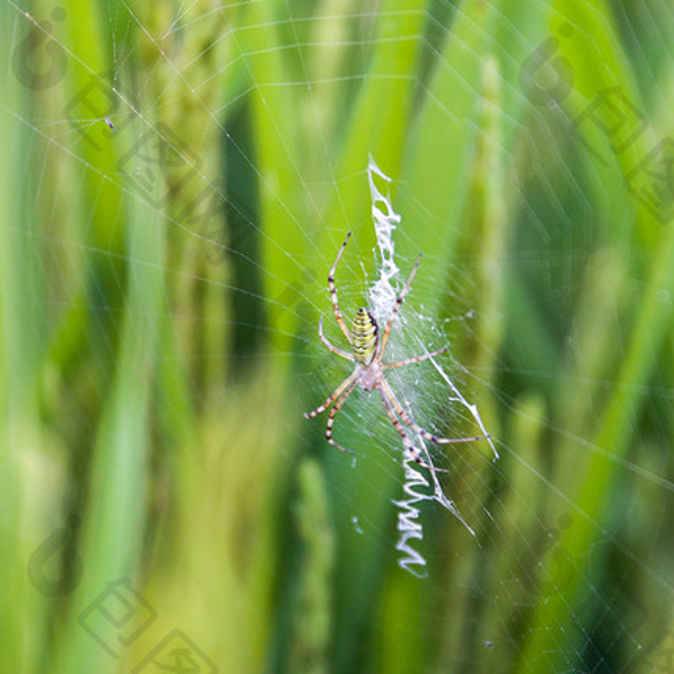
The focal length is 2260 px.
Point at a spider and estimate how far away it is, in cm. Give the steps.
Position in the image: (374, 367)
Edge pixels: (334, 255), (413, 460)
Apparent size = sqrt((413 - 334)^2 + (460 - 255)^2) = 220 px
Physical size ≈ 3.6 cm
Distance from the camera = focal length * physical size / apparent size = 2260 * 3.6 / 220 = 37.0 cm
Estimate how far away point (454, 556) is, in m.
0.372
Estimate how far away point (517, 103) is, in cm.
37.0
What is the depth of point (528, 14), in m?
0.370
